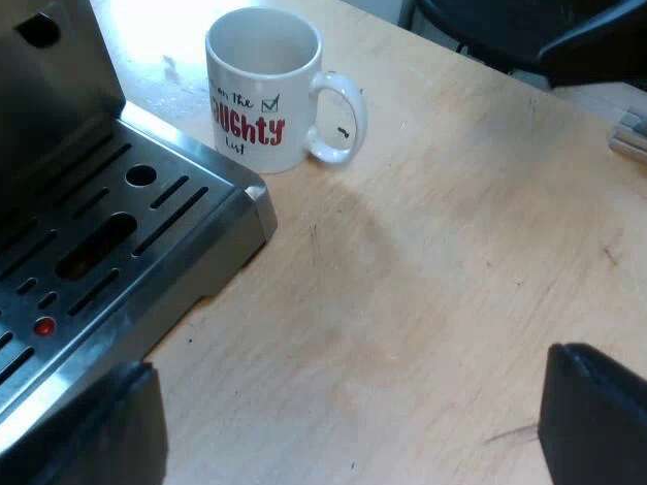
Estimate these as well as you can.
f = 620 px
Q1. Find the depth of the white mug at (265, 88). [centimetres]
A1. ~42.0 cm

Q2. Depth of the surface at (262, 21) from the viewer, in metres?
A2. ~0.467 m

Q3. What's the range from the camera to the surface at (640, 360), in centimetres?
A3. ~41.8 cm

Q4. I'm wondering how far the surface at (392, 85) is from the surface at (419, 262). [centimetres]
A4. ~19.6 cm

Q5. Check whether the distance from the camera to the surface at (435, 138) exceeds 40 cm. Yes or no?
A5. yes

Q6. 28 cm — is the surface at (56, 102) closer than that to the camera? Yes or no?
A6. no

